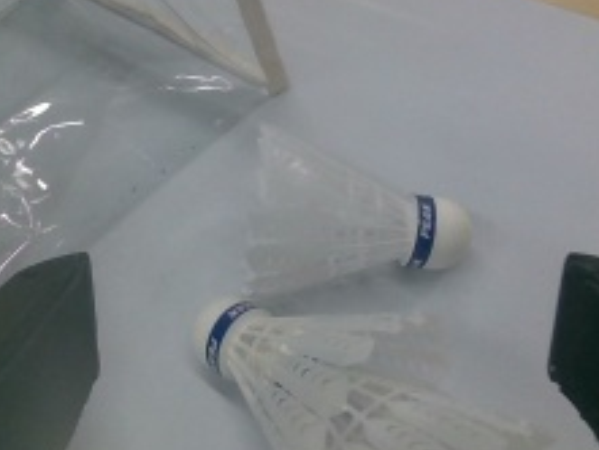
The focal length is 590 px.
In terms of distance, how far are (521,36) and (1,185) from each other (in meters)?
0.26

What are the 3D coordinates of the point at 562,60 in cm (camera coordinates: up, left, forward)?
(7.4, -11.8, 27.3)

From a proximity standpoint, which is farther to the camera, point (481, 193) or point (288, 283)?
point (481, 193)

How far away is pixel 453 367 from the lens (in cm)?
19.4

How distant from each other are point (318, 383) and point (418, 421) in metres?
0.03

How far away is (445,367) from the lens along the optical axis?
0.19 m

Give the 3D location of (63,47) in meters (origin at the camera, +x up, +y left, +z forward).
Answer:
(0.101, 0.134, 0.331)

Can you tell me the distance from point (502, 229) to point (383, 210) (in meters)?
0.06

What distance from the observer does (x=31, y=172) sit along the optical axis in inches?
10.78

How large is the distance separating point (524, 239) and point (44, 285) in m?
0.18

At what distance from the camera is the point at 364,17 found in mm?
311

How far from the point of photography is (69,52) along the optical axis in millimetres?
327

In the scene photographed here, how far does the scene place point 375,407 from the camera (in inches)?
5.43

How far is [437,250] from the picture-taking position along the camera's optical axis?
20.1 centimetres

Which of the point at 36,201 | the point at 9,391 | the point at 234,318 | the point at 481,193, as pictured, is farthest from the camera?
the point at 36,201

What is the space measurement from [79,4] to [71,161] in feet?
0.44

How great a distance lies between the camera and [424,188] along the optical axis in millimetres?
240

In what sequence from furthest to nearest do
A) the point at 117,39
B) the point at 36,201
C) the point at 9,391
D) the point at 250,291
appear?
the point at 117,39 > the point at 36,201 > the point at 250,291 > the point at 9,391

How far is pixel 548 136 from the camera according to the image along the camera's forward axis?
0.25m

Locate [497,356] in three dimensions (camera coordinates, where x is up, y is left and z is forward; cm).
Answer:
(-4.3, -6.5, 19.5)

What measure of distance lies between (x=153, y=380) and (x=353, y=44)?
191 millimetres

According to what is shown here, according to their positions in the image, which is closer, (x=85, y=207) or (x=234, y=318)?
(x=234, y=318)

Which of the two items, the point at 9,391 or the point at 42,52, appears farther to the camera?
the point at 42,52
